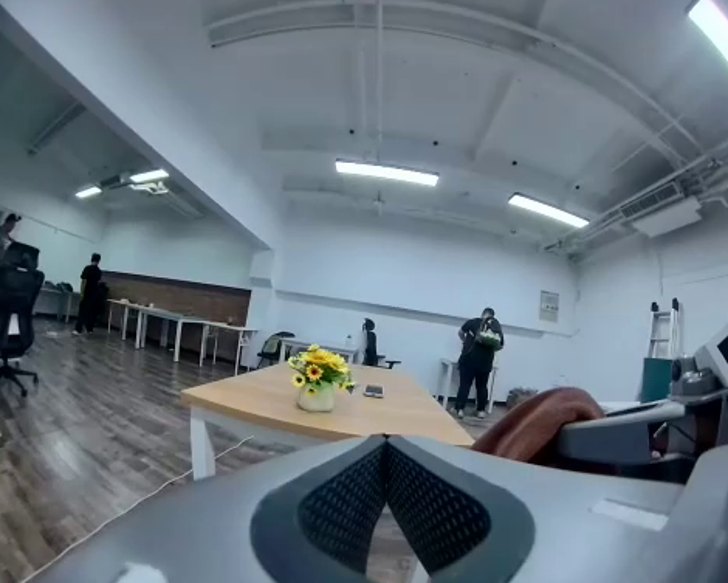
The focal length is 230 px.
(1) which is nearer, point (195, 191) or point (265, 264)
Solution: point (195, 191)
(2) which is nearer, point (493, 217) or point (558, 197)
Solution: point (558, 197)
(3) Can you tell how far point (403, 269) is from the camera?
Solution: 3.77 meters
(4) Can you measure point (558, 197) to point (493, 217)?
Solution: 1.07 meters
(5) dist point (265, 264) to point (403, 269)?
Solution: 2.25 meters
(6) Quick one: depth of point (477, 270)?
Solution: 3.70 meters
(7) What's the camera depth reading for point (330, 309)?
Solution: 3.81 meters
